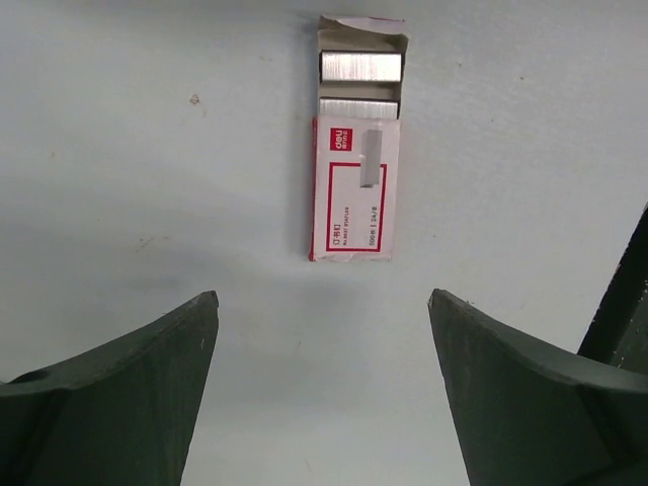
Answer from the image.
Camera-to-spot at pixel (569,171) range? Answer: 0.211 m
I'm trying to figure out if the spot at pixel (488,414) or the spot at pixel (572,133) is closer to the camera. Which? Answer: The spot at pixel (488,414)
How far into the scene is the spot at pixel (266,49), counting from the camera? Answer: 0.176 m
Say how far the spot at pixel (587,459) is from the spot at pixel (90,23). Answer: 0.215 m
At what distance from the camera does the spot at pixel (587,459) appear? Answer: 0.063 m
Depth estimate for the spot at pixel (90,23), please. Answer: 0.164 m
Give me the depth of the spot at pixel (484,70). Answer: 0.193 m
